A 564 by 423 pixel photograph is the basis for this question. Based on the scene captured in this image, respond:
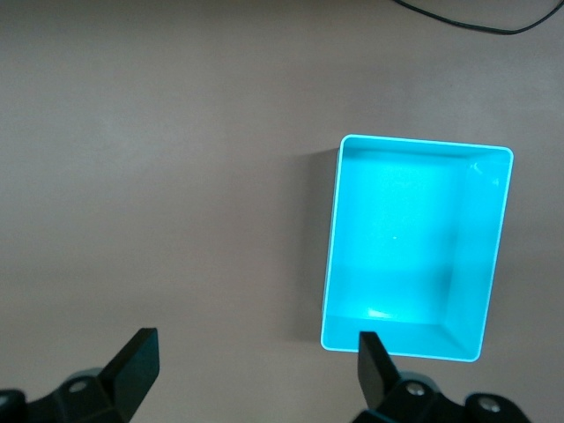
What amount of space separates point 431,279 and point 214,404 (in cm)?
46.3

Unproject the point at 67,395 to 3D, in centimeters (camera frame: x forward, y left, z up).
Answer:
(10.1, 6.5, -5.4)

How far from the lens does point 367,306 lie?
60.5 cm

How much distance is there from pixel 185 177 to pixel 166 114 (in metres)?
0.110

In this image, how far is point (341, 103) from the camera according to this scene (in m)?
0.561

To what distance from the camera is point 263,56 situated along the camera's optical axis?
0.554 m

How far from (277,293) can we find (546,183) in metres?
0.496

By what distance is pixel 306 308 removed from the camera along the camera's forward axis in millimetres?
609

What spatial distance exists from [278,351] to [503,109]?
0.566 meters

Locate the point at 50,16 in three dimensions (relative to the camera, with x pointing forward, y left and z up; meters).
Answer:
(0.555, 0.383, 0.323)

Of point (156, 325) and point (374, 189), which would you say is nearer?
point (374, 189)

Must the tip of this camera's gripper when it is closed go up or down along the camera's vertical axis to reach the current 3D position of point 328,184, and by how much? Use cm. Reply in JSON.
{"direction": "up", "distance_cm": 10.8}

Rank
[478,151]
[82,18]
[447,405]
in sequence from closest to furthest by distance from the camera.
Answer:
[447,405], [478,151], [82,18]

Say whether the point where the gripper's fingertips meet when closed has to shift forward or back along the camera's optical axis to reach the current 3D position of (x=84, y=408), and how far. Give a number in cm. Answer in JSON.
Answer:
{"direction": "back", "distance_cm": 6.8}

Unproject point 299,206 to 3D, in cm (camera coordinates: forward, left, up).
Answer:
(58.5, -2.6, 1.1)

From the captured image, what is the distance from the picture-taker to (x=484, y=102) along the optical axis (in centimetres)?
55.4

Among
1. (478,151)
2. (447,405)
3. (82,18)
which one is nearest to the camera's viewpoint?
(447,405)

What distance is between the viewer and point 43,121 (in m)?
0.578

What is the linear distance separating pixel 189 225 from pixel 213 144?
5.77 inches

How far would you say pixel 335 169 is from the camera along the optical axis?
22.65 inches

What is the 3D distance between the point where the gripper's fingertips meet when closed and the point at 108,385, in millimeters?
70

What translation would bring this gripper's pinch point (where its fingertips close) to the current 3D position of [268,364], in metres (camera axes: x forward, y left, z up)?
(0.462, 0.018, -0.219)

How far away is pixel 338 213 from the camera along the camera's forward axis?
0.583 meters

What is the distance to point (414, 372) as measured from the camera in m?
0.619

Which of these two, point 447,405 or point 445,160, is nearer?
point 447,405

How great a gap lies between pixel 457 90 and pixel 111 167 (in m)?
0.596

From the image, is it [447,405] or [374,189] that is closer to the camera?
[447,405]
